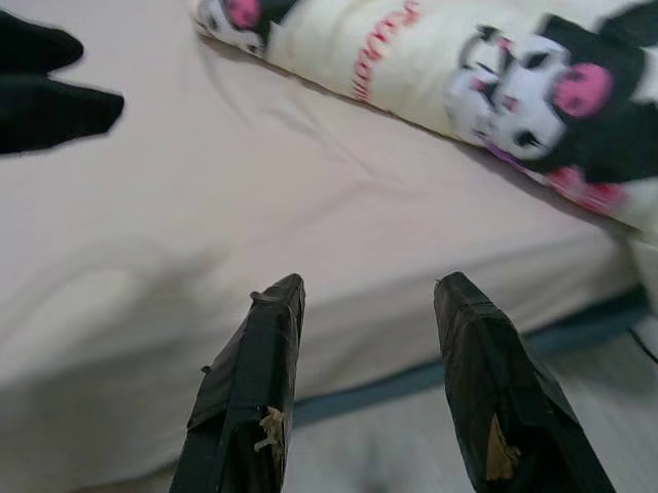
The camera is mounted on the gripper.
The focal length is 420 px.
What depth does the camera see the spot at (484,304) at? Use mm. ~85 mm
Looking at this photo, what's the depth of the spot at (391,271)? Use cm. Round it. ~40 cm
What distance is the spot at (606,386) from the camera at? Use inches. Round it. ~31 in
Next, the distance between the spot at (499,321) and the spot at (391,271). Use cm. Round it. ~32 cm
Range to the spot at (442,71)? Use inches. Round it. ~17 in
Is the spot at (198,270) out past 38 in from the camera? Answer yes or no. no
